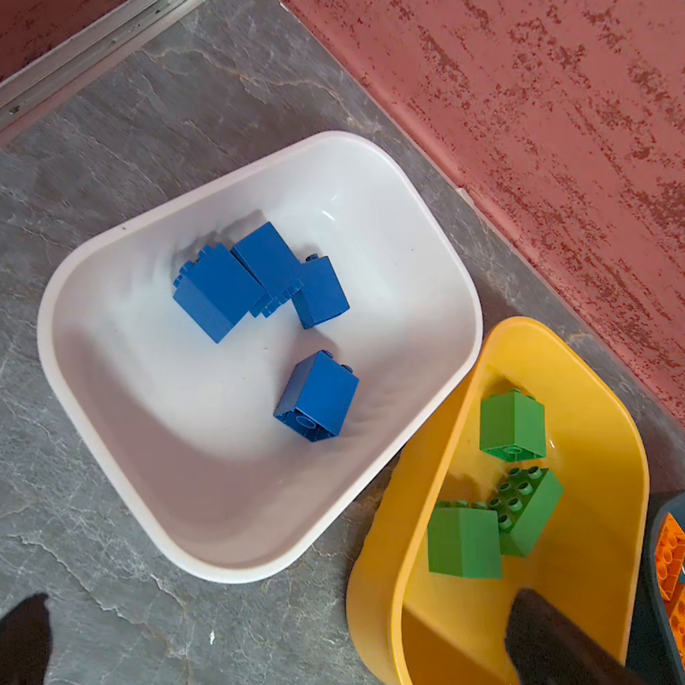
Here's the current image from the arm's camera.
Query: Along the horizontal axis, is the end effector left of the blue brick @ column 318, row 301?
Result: Yes
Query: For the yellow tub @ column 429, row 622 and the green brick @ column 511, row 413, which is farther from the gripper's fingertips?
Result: The green brick
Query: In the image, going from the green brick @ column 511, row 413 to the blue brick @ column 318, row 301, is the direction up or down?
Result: Up
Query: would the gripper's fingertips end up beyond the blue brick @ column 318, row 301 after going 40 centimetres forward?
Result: Yes
